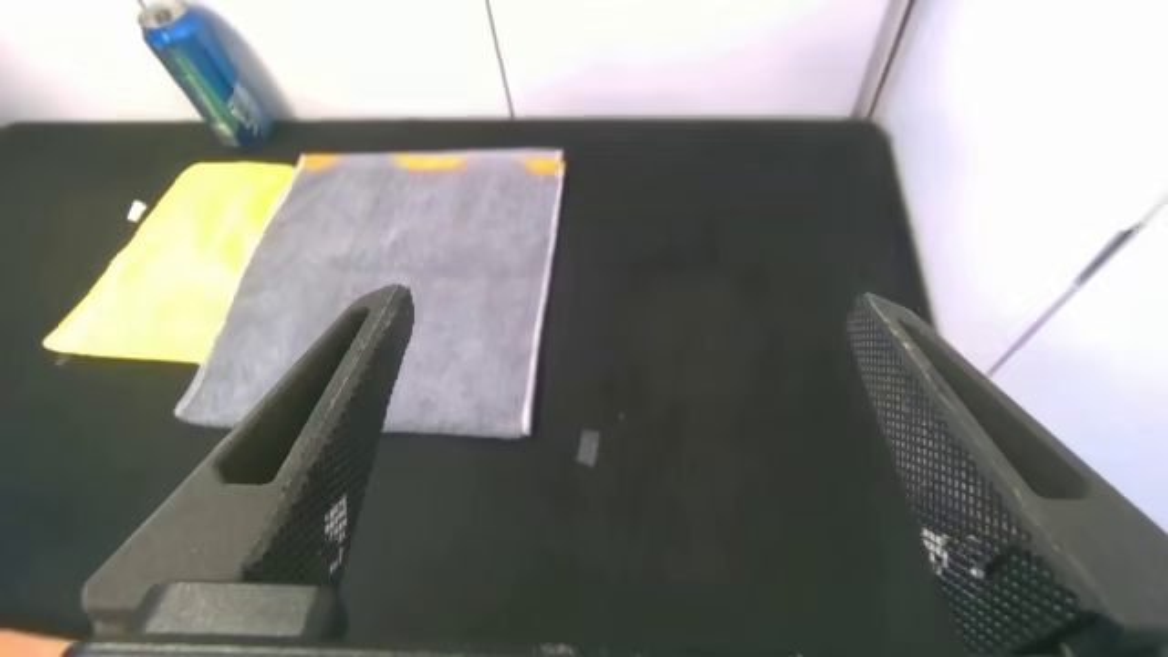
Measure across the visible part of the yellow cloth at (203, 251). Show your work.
Real size: about 28.0 cm
Opposite edges: (118, 356), (275, 165)
Size in pixels = sqrt((275 - 118)^2 + (356 - 165)^2) = 247 px
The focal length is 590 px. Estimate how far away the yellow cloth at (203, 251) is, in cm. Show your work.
Depth = focal length * real size / size in pixels = 590 * 28.0 / 247 = 66.9 cm
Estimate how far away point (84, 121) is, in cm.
84.6
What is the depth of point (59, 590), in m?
0.466
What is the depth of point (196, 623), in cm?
6.1
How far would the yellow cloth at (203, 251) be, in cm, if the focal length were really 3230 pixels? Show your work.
Depth = focal length * real size / size in pixels = 3230 * 28.0 / 247 = 366.2 cm
